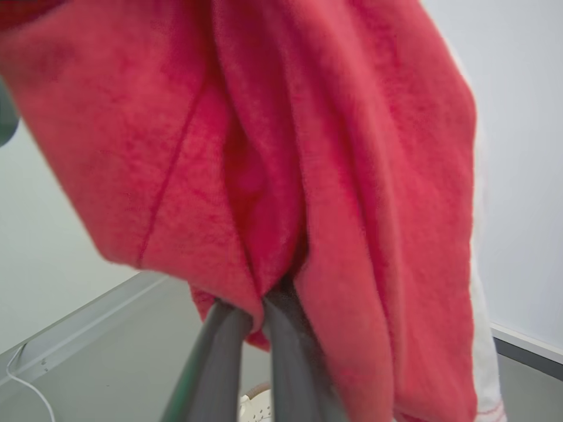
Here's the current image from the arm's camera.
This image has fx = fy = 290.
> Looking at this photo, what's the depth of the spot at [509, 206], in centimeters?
52
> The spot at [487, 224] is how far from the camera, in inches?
22
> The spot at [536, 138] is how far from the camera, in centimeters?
46
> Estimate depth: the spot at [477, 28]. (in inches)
18
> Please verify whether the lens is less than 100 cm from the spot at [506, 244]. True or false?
true
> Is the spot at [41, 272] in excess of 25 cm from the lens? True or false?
true
